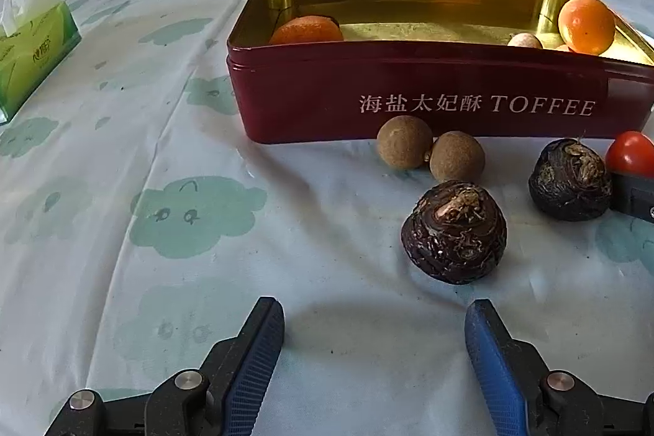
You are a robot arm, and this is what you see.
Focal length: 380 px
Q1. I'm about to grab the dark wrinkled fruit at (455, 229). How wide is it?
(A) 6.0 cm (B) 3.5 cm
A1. B

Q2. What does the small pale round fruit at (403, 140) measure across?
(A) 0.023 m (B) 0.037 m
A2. A

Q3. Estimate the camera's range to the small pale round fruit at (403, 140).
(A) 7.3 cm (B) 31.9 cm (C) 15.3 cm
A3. C

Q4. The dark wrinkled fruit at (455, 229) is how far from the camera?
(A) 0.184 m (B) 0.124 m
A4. B

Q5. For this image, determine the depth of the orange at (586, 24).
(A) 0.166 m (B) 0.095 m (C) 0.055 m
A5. A

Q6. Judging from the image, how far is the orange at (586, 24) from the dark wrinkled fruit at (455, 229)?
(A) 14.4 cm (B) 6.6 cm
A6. A

